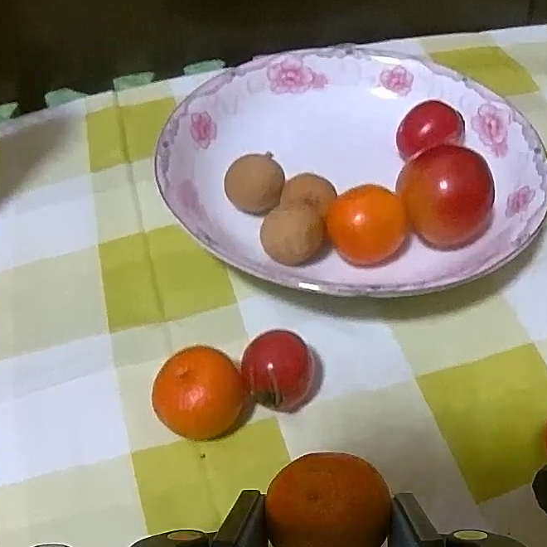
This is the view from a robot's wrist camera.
In standard image coordinates, where y grows downward, which of the small tomato at (x=277, y=367) or the orange tangerine at (x=328, y=510) has the smaller y value?
The small tomato.

Scanning this photo from bottom to top, which of the orange tangerine at (x=328, y=510) or the small tomato at (x=277, y=367) do you reach last?
The small tomato.

If someone wrongly assumed the orange tangerine at (x=328, y=510) and the small tomato at (x=277, y=367) were equally far from the camera, would they overestimate or underestimate how big the orange tangerine at (x=328, y=510) is compared with the small tomato at (x=277, y=367)?
Overestimate.

